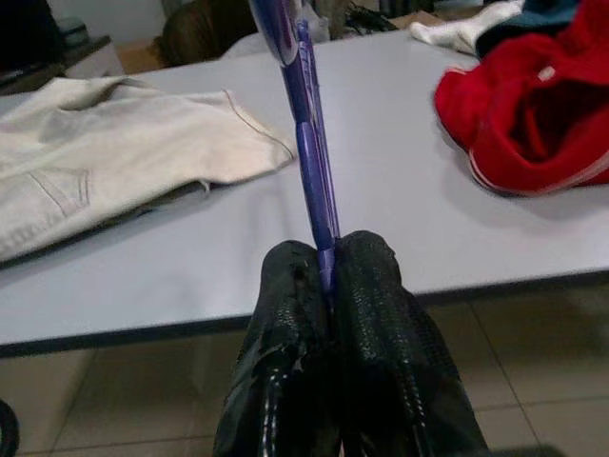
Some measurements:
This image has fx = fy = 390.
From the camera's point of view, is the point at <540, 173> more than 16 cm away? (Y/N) Y.
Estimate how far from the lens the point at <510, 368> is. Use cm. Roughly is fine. 89
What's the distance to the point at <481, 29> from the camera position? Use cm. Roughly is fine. 58
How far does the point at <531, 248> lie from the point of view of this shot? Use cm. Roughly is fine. 26
